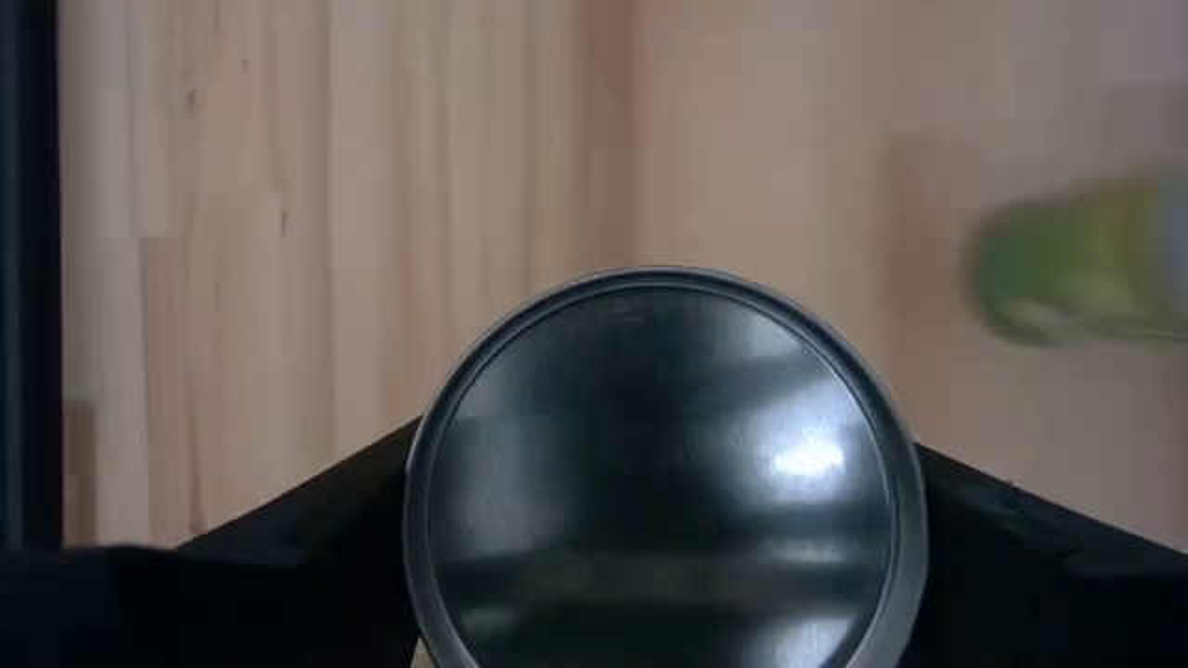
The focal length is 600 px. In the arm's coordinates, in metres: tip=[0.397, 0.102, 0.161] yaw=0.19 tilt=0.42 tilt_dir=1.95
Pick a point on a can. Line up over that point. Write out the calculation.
Can: at (663, 472)
Going straight down, the gripper lands at: (653, 444)
Error right in the picture ≈ 0.002 m
Error up in the picture ≈ -0.001 m
Picture right, in the arm's axes = (cos(yaw), sin(yaw)) = (cos(0.19), sin(0.19)) = (0.982, 0.189)
Picture up, in the arm's axes = (-sin(yaw), cos(yaw)) = (-0.189, 0.982)
Move = error right × picture right + error up × picture up = 0.002 × (0.982, 0.189) + (-0.001) × (-0.189, 0.982) = (0.002, -0.001) m
New position = tip + move = (0.397, 0.102) + (0.002, -0.001) = (0.399, 0.101) m
Length of the move = √(0.002² + (-0.001)²) = 0.002 m
Lined up before the move (within 0.02 m)? 0.002 < 0.02, so yes
